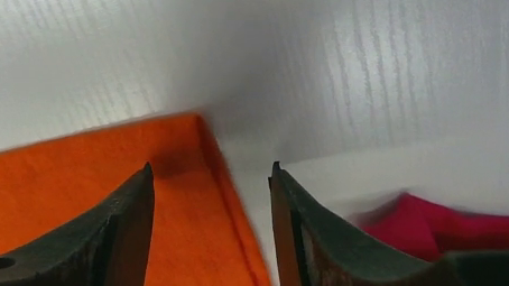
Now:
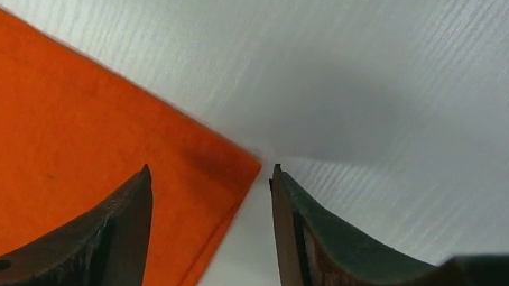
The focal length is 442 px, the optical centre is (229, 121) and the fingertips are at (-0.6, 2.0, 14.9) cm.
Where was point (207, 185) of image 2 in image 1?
[183, 178]
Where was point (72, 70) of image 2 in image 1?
[2, 169]
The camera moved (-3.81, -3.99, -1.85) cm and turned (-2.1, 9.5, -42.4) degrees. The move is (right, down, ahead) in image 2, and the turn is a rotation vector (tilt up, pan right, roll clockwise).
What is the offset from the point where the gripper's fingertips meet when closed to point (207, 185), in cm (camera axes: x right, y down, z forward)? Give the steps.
In image 1: (183, 178)
Lens distortion: small
With the camera's turn undone = (183, 178) rotated by (2.1, -9.5, 42.4) degrees = (92, 91)
Disparity in x = 92 − 207 = -115 px
Pixels from centre = 92 − 229 = -137 px
Depth = (focal length × move right − pixels from centre × move ahead) / disparity = (442 × (-3.81) − (-137) × (-1.85)) / (-115) = (-1684.02 − 253.45) / (-115) = -1937.47 / (-115) = 16.8 cm
Right of the camera = (x − centre x) × depth / focal length = (207 − 229) × 16.8 / 442 = -0.8 cm
Down from the camera = (y − centre y) × depth / focal length = (185 − 121) × 16.8 / 442 = 2.4 cm
Offset = (right, down, depth) − fingertips = (-0.8, 2.4, 16.8) − (-0.6, 2.0, 14.9) = (-0.2, 0.4, 1.9) cm
Would closing now pinch that exact spot? maybe
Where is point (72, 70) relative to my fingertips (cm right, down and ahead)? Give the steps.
In image 1: (2, 169)
Lens distortion: small
With the camera's turn undone = (2, 169) rotated by (2.1, -9.5, 42.4) degrees = (-58, -53)
Disparity in x = -58 − 72 = -130 px
Pixels from centre = -58 − 229 = -287 px
Depth = (focal length × move right − pixels from centre × move ahead) / disparity = (442 × (-3.81) − (-287) × (-1.85)) / (-130) = (-1684.02 − 530.95) / (-130) = -2214.97 / (-130) = 17.0 cm
Right of the camera = (x − centre x) × depth / focal length = (72 − 229) × 17.0 / 442 = -6.0 cm
Down from the camera = (y − centre y) × depth / focal length = (70 − 121) × 17.0 / 442 = -2.0 cm
Offset = (right, down, depth) − fingertips = (-6.0, -2.0, 17.0) − (-0.6, 2.0, 14.9) = (-5.4, -4.0, 2.1) cm
Would closing now pinch that exact spot? no
